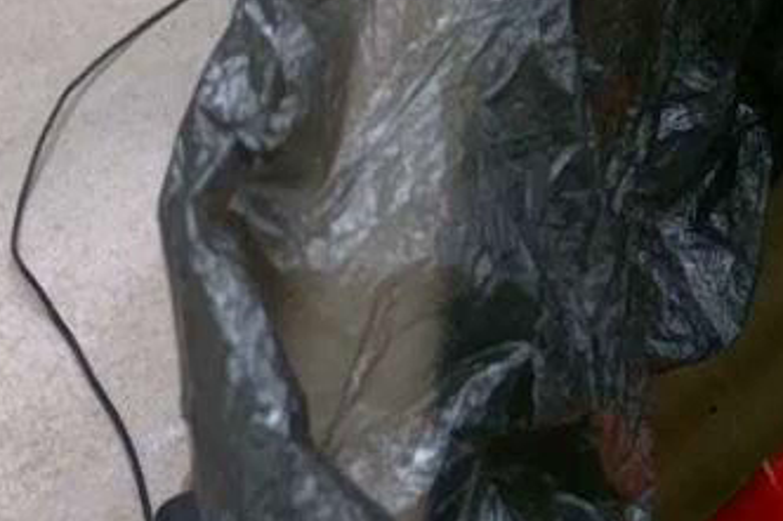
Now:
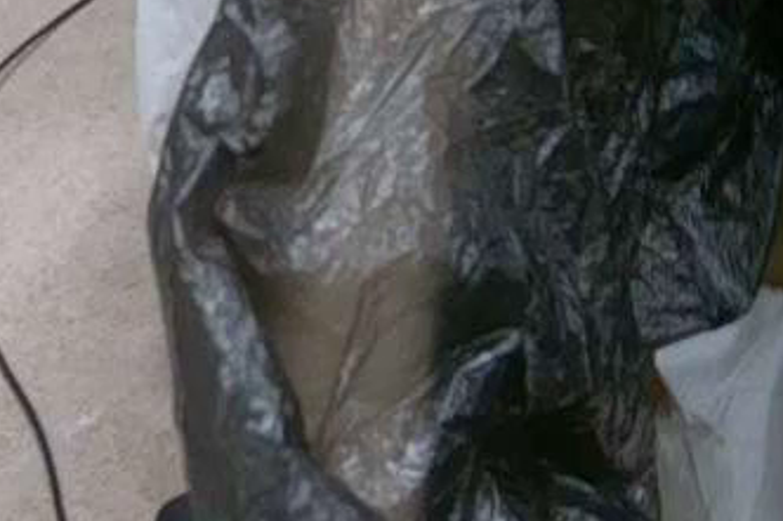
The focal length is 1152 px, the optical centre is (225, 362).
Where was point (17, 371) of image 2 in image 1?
[104, 380]
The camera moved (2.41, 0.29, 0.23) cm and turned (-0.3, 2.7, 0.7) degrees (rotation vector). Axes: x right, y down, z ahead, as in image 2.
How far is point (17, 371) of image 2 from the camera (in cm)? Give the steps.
In image 1: (104, 380)
Lens distortion: small
Without the rotation = (104, 380) rotated by (0.3, -2.7, -0.7) degrees = (49, 376)
Parallax in x = 49 - 17 = 32 px
Pixels from centre = 49 - 225 = -176 px
Depth = (focal length * move right - pixels from centre * move ahead) / parallax = (1152 * 2.41 - (-176) * 0.23) / 32 = (2776.32 - (-40.48)) / 32 = 2816.8 / 32 = 88.0 cm
